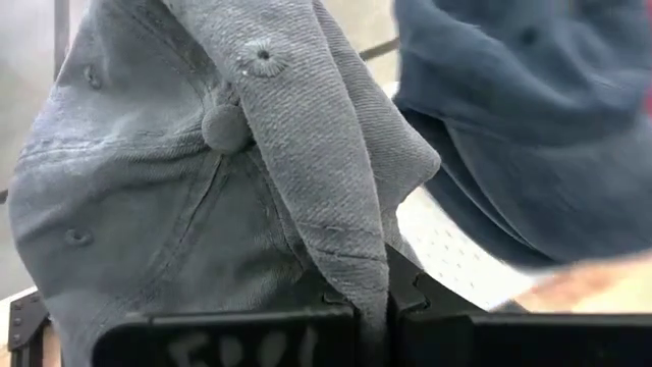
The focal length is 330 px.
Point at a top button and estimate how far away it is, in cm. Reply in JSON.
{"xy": [225, 128], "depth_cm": 9.2}
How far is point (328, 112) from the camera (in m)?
0.075
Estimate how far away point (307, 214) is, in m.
0.073
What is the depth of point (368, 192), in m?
0.076
